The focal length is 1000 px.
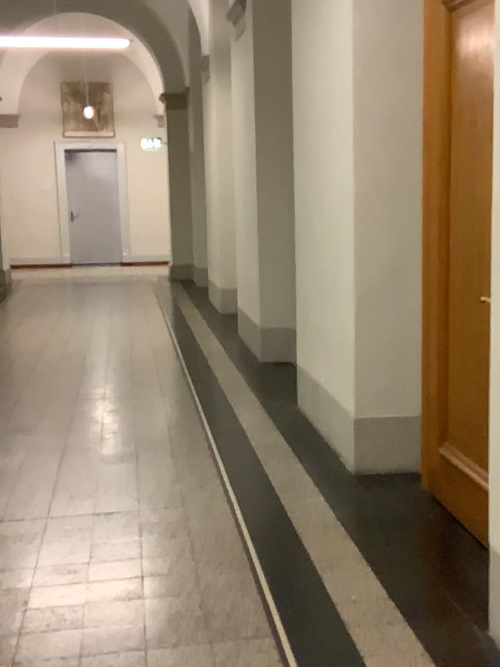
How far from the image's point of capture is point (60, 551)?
3977 millimetres

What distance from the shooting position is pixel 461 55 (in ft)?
12.9

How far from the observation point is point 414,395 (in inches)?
190

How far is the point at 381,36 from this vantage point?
15.5 ft

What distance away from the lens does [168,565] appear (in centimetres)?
380

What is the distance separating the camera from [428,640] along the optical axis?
3095mm

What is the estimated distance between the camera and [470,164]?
13.0 ft

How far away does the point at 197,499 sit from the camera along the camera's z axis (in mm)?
4577

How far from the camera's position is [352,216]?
16.0 feet
